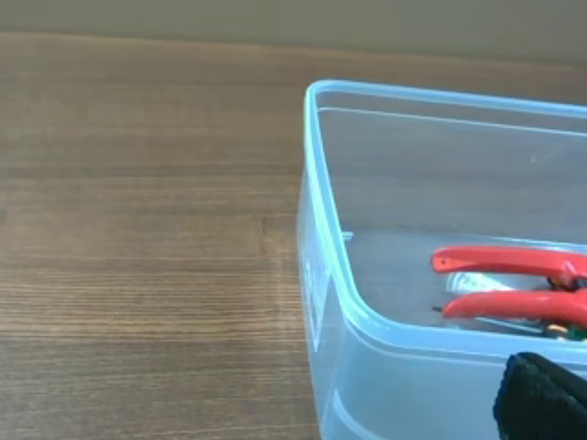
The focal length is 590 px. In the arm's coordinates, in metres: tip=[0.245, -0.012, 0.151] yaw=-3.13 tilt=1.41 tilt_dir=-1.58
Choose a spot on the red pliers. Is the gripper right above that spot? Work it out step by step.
Red pliers: pixel (522, 289)
Where the gripper would land: below the image
Gap right in the image ~ 0.191 m
Gap up in the image ~ 0.183 m
Image right, in the arm's axes = (cos(yaw), sin(yaw)) = (cos(-3.13), sin(-3.13)) = (-1.000, -0.012)
Image up, in the arm's axes = (-sin(yaw), cos(yaw)) = (0.012, -1.000)
Move = gap right * image right + gap up * image up = 0.191 * (-1.000, -0.012) + 0.183 * (0.012, -1.000) = (-0.189, -0.185) m
Goal = tip + move = (0.245, -0.012) + (-0.189, -0.185) = (0.056, -0.197) m
Length of the move = sqrt((-0.189)**2 + (-0.185)**2) = 0.264 m
Lined up (within 0.02 m)? 0.264 >= 0.02, so no
